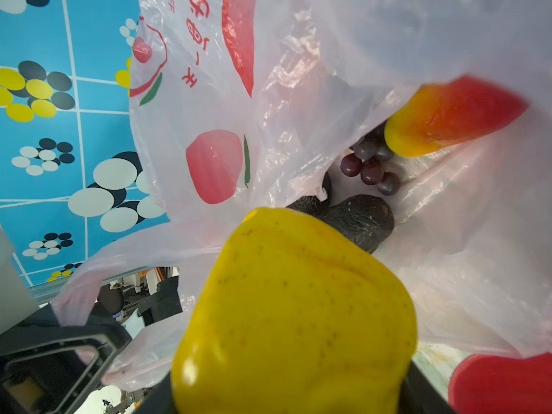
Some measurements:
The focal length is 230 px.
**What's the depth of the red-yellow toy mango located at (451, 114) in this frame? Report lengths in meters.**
Maybe 0.121 meters.

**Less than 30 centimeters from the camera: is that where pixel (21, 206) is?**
Nope

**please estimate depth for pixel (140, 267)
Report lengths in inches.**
About 7.1 inches from the camera.

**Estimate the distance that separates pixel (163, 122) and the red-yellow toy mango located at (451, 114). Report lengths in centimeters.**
~21.7 centimeters

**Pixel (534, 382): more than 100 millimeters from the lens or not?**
Yep

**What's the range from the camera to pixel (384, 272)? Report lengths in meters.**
Roughly 0.074 meters from the viewpoint.

